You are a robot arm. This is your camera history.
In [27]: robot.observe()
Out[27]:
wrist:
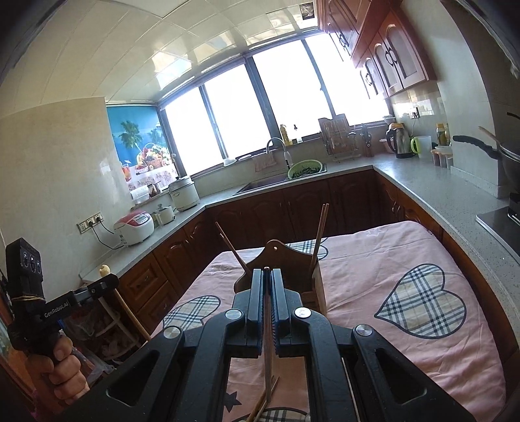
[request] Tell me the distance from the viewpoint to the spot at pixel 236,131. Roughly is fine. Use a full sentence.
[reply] The distance from the camera to the spot at pixel 236,131 comes out to 2.2 m.
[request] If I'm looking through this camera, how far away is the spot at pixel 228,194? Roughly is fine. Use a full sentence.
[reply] Seen from the camera, the spot at pixel 228,194 lies at a depth of 1.9 m.
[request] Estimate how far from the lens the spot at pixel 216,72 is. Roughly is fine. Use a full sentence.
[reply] As far as I can tell, the spot at pixel 216,72 is 1.8 m from the camera.
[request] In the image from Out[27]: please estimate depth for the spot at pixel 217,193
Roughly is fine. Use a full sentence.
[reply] The depth of the spot at pixel 217,193 is 2.2 m.
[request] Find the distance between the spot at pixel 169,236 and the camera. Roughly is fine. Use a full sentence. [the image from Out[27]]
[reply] The z-distance from the camera to the spot at pixel 169,236 is 1.3 m.
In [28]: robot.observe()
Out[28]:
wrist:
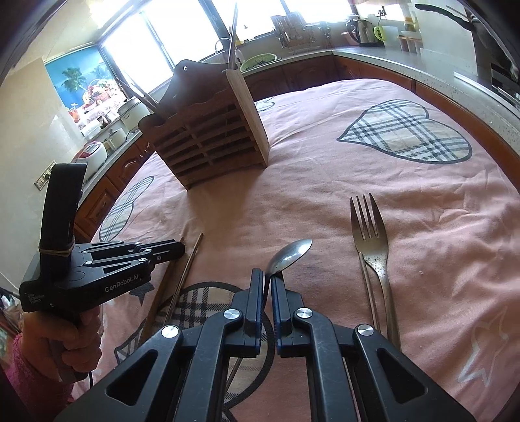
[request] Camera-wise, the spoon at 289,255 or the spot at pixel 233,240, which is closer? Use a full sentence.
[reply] The spoon at 289,255 and the spot at pixel 233,240 differ in depth, and the closer of them is the spoon at 289,255.
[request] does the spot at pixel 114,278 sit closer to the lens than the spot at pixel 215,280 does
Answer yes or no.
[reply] Yes
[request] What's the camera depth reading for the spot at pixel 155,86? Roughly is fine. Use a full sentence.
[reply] The range from the camera to the spot at pixel 155,86 is 1.7 m.
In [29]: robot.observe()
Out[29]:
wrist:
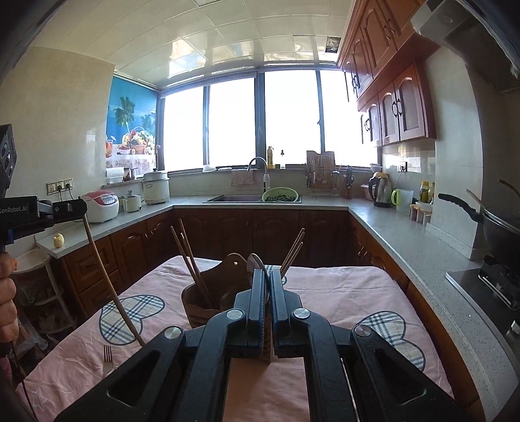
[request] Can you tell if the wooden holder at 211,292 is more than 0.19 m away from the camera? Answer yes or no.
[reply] Yes
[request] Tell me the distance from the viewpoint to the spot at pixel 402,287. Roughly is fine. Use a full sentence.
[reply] From the lens, the spot at pixel 402,287 is about 0.5 m away.
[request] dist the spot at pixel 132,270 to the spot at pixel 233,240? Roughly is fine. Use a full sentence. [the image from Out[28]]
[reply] The direct distance between the spot at pixel 132,270 and the spot at pixel 233,240 works out to 0.1 m.
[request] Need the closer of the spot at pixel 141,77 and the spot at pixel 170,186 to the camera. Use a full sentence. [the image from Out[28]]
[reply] Looking at the spot at pixel 141,77 and the spot at pixel 170,186, the camera sits closer to the spot at pixel 170,186.
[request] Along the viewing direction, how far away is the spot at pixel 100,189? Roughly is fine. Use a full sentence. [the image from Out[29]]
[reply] The spot at pixel 100,189 has a depth from the camera of 1.3 m.
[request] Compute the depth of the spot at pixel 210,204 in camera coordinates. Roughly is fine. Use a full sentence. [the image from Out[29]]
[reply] The spot at pixel 210,204 sits 1.6 m from the camera.
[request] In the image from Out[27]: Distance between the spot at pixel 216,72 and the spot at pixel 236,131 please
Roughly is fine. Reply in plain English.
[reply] Straight-line distance, the spot at pixel 216,72 to the spot at pixel 236,131: 0.8 m.
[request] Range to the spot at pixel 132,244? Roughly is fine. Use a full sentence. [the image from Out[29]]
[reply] Relative to the camera, the spot at pixel 132,244 sits at a depth of 1.2 m.
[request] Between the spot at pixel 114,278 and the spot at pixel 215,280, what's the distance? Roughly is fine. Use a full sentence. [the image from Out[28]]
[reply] The spot at pixel 215,280 lies at a distance from the spot at pixel 114,278 of about 0.1 m.
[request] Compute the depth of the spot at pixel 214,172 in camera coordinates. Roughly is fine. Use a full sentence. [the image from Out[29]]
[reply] Seen from the camera, the spot at pixel 214,172 lies at a depth of 2.1 m.
